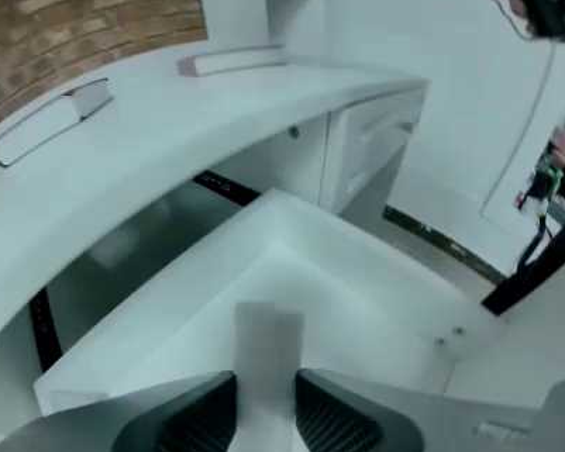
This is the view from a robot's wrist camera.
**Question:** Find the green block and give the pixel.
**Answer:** I can't see the green block here.

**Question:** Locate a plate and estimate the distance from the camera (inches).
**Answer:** This image doesn't seem to have a plate in it.

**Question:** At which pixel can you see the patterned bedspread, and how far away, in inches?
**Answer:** I can't find the patterned bedspread in this picture.

